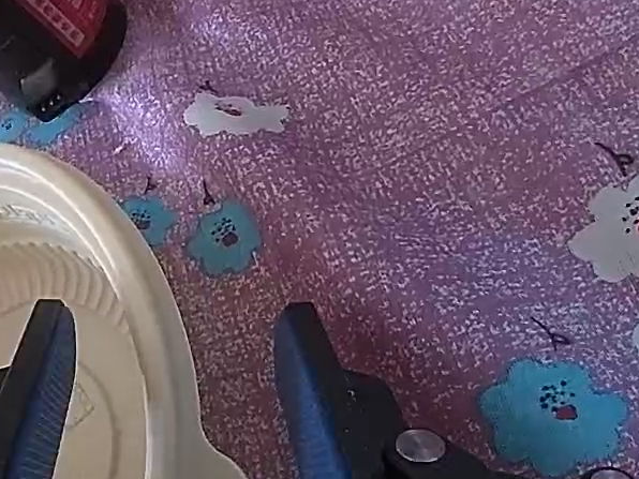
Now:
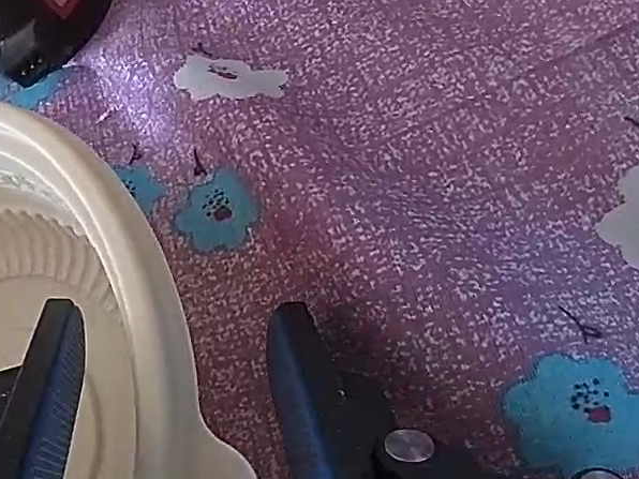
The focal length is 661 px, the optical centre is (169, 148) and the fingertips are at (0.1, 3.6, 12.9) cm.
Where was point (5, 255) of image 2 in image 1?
[28, 282]
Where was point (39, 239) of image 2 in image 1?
[58, 268]
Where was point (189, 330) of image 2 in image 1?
[196, 346]
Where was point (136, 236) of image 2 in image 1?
[142, 264]
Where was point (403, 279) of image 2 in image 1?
[390, 296]
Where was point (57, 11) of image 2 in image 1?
[73, 50]
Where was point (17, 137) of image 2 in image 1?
[35, 179]
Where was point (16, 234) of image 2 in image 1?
[38, 263]
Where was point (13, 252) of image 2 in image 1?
[35, 279]
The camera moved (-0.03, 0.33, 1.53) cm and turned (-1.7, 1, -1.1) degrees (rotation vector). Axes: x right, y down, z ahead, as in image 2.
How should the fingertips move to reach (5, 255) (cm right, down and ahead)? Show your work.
In image 1: (28, 282)
Lens distortion: small
Corrected for the turn = (28, 282) rotated by (1.7, -1, 1.1) degrees = (14, 259)
Disparity in x = 14 - 5 = 9 px, too small to triangulate
Depth by eye ~ 17.2 cm
Right of the camera ~ -4.4 cm
Down from the camera ~ 2.9 cm
Offset = (right, down, depth) - fingertips = (-4.4, 2.9, 17.2) - (0.1, 3.6, 12.9) = (-4.5, -0.7, 4.3) cm
If I closed now, would that point be between the fingertips? no
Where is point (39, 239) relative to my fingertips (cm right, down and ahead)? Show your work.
In image 1: (58, 268)
Lens distortion: small
Corrected for the turn = (58, 268) rotated by (1.7, -1, 1.1) degrees = (45, 246)
Disparity in y = 246 - 239 = 7 px, too small to triangulate
Depth by eye ~ 16.6 cm
Right of the camera = (x - centre x) * depth / focal length = (39 - 169) * 16.6 / 661 = -3.3 cm
Down from the camera = (y - centre y) * depth / focal length = (239 - 148) * 16.6 / 661 = 2.3 cm
Offset = (right, down, depth) - fingertips = (-3.3, 2.3, 16.6) - (0.1, 3.6, 12.9) = (-3.4, -1.3, 3.7) cm
If I closed now, would that point be between the fingertips? no
